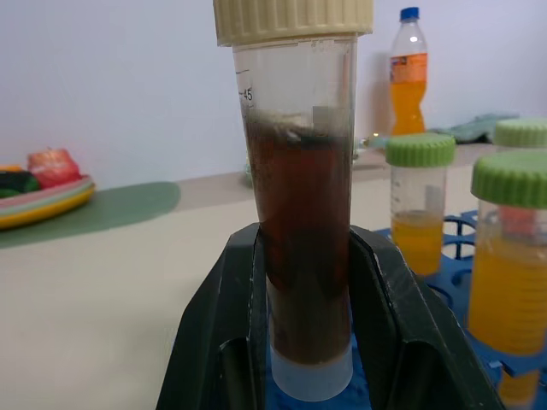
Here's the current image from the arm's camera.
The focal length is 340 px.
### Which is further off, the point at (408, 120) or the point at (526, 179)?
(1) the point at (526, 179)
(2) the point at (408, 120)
(2) the point at (408, 120)

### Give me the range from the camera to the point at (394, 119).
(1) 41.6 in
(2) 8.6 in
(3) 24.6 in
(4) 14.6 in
(3) 24.6 in

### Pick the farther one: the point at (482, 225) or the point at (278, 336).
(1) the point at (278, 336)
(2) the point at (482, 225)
(2) the point at (482, 225)

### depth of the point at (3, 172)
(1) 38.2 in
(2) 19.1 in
(2) 19.1 in

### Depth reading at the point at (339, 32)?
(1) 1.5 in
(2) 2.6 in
(2) 2.6 in

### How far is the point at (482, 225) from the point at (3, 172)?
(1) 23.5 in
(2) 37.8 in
(1) 23.5 in

